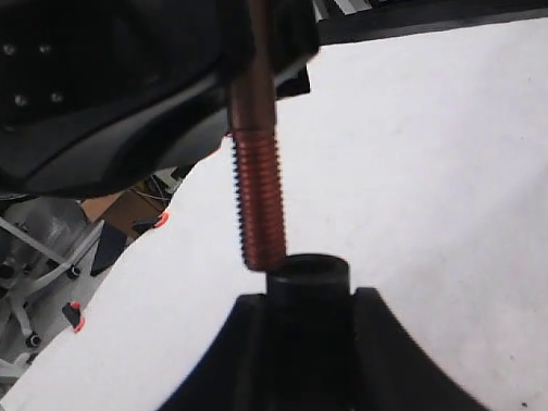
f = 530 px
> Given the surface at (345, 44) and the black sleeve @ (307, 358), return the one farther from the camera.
surface at (345, 44)
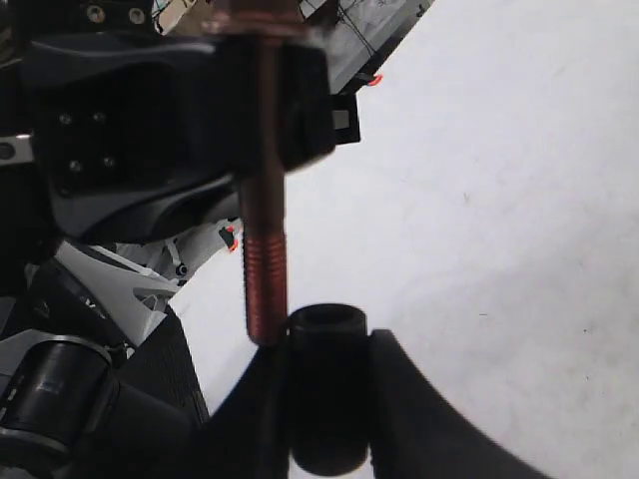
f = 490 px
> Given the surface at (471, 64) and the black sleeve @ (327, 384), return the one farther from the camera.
surface at (471, 64)
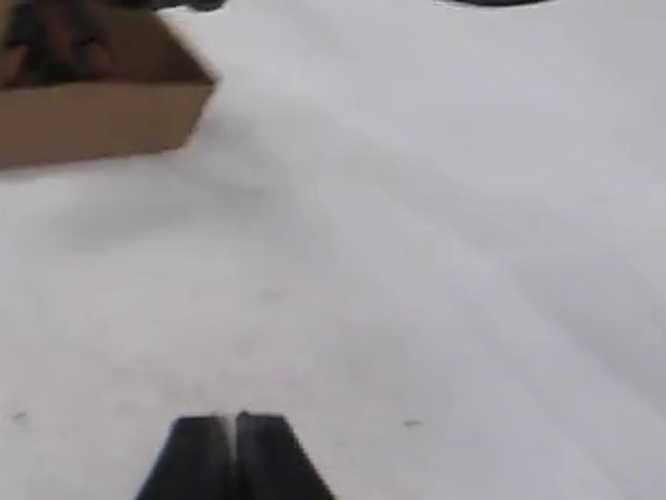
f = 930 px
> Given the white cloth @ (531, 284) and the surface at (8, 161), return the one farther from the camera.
white cloth @ (531, 284)
